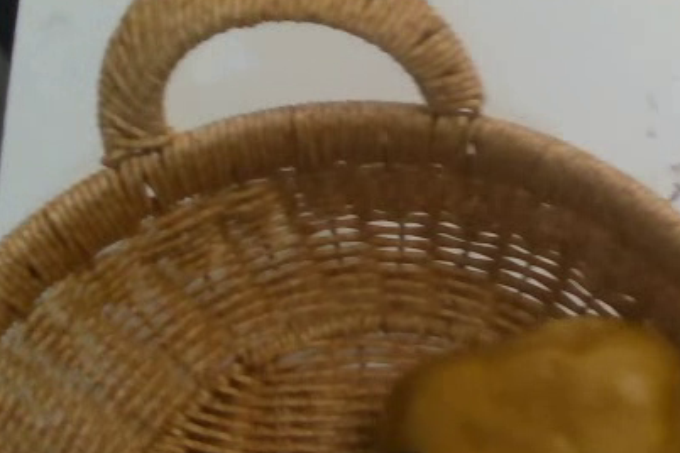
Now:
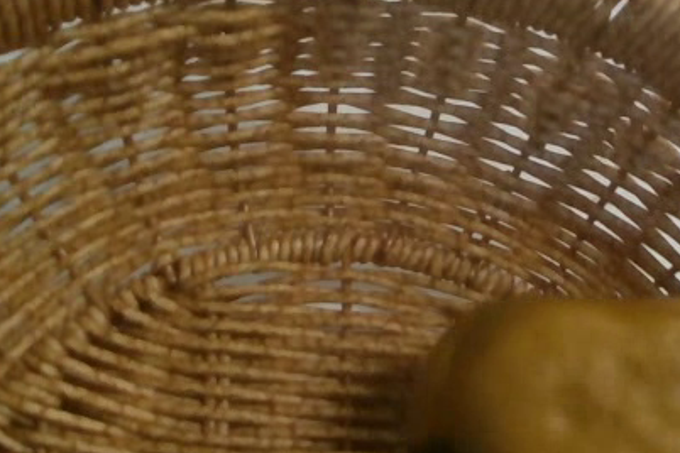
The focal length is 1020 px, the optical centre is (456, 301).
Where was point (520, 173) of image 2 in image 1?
[467, 253]
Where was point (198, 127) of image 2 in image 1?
[249, 260]
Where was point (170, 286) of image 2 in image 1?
[246, 367]
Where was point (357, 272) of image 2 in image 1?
[368, 340]
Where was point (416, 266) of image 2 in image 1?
[408, 329]
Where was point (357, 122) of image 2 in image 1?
[352, 237]
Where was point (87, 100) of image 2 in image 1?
[172, 260]
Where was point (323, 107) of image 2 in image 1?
[327, 232]
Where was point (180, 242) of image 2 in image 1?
[250, 337]
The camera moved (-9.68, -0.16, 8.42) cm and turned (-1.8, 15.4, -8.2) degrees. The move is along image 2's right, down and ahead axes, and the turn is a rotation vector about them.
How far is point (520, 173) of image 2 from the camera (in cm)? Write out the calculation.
In image 1: (467, 253)
Lens distortion: small
Without the rotation = (467, 253) rotated by (1.8, -15.4, 8.2) degrees = (197, 201)
Shift in x = 197 - 520 = -323 px
Pixels from centre = 197 - 456 = -259 px
Depth = (focal length * move right - pixels from centre * move ahead) / shift = (1020 * (-9.68) - (-259) * 8.42) / (-323) = (-9873.6 - (-2180.78)) / (-323) = -7692.82 / (-323) = 23.8 cm
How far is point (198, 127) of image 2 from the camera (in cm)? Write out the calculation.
In image 1: (249, 260)
Lens distortion: small
Without the rotation = (249, 260) rotated by (1.8, -15.4, 8.2) degrees = (-49, 169)
Shift in x = -49 - 198 = -247 px
Pixels from centre = -49 - 456 = -505 px
Depth = (focal length * move right - pixels from centre * move ahead) / shift = (1020 * (-9.68) - (-505) * 8.42) / (-247) = (-9873.6 - (-4252.1)) / (-247) = -5621.5 / (-247) = 22.8 cm
